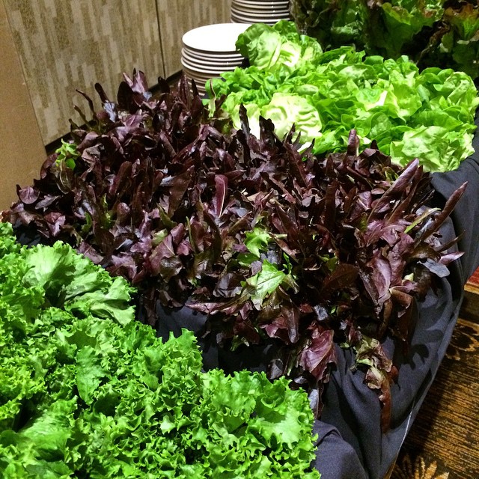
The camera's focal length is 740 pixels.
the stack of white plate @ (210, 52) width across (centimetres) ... 20
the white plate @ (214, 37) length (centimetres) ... 18
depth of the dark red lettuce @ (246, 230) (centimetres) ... 133
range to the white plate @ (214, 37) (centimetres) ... 201
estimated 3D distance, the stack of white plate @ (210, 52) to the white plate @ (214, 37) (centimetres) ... 13
